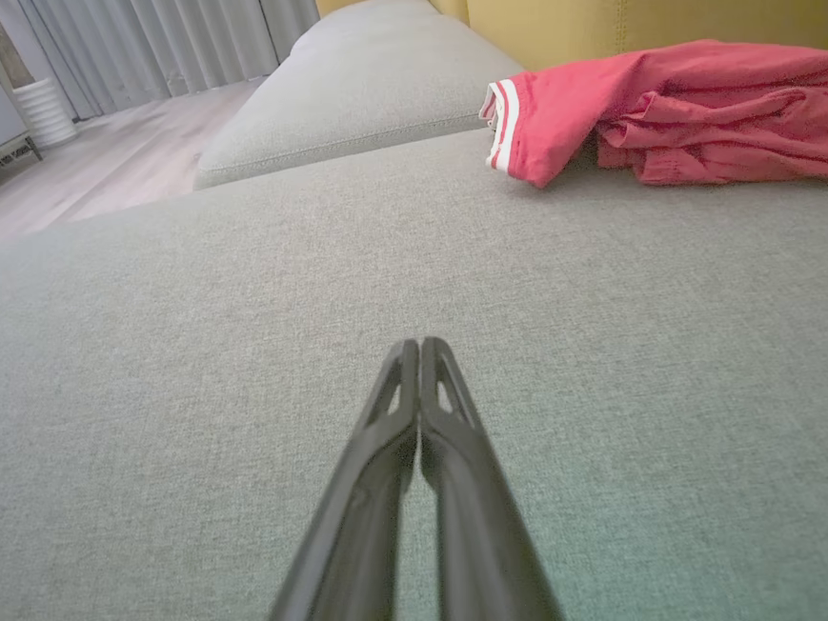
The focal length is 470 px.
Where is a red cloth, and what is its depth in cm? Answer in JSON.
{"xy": [712, 112], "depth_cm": 25.3}
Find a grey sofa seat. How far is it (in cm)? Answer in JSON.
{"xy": [377, 86], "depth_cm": 73.5}
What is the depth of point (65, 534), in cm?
18.3
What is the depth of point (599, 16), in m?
0.56
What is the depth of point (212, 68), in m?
3.51
